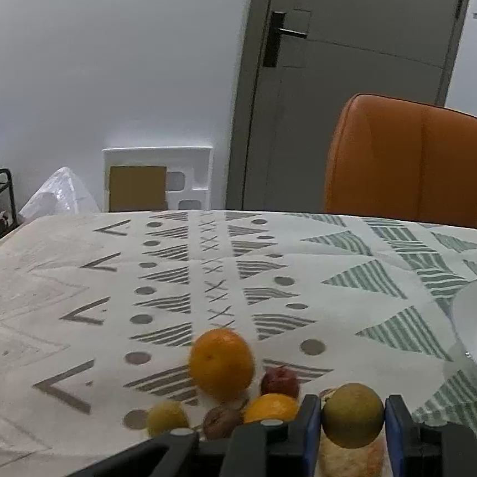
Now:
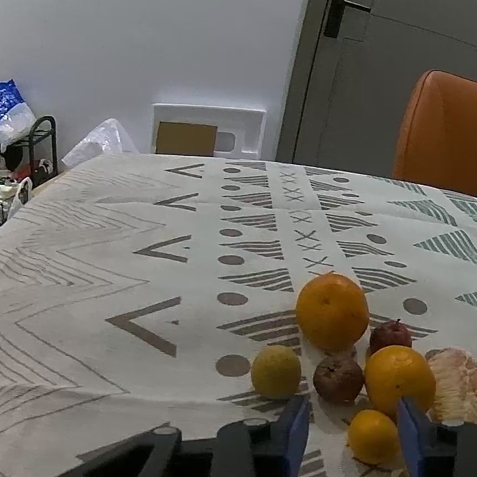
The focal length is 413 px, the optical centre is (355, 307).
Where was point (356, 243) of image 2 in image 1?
[261, 288]
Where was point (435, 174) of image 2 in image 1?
[366, 200]
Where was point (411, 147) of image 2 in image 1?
[338, 176]
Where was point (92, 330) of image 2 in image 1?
[22, 395]
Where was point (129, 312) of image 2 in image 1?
[52, 377]
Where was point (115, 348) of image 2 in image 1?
[41, 410]
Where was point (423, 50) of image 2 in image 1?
[362, 70]
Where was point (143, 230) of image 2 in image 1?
[69, 295]
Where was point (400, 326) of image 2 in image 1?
[286, 371]
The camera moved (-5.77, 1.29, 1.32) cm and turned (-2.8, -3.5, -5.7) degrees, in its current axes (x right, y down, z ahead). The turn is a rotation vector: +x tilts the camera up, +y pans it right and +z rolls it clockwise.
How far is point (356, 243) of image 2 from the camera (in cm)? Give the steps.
Same point in image 1: (261, 288)
Lens distortion: small
Corrected for the turn = (261, 288) rotated by (2.8, 3.5, 5.7) degrees = (290, 260)
Shift in x = 290 - 356 = -66 px
Pixels from centre = 290 - 355 = -65 px
Depth = (focal length * move right - pixels from centre * move ahead) / shift = (413 * (-5.77) - (-65) * 1.32) / (-66) = (-2383.01 - (-85.8)) / (-66) = -2297.21 / (-66) = 34.8 cm
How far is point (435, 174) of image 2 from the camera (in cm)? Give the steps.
Same point in image 1: (366, 200)
Lens distortion: too large to triangulate
Depth: about 71.0 cm
